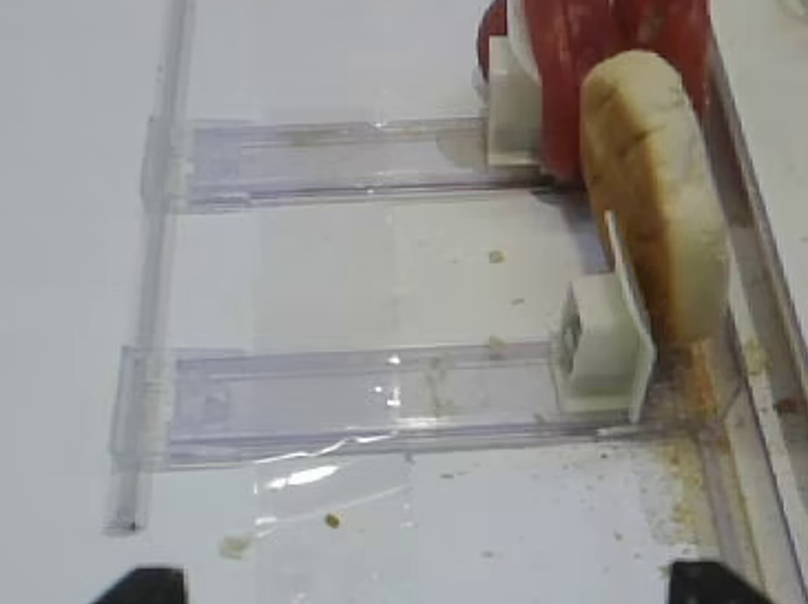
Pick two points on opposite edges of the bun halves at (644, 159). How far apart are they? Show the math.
Physical size ≈ 7.9 cm
Endpoints: (617, 55), (693, 344)
Size in pixels = √((693 − 617)² + (344 − 55)²) = 299 px
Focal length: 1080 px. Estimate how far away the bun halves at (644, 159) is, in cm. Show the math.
Distance = focal length × physical size / size in pixels = 1080 × 7.9 / 299 = 28.5 cm
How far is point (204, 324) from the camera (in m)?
0.345
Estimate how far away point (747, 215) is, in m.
0.364
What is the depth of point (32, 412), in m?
0.327
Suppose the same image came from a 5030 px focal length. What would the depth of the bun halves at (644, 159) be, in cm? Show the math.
Distance = focal length × physical size / size in pixels = 5030 × 7.9 / 299 = 132.9 cm
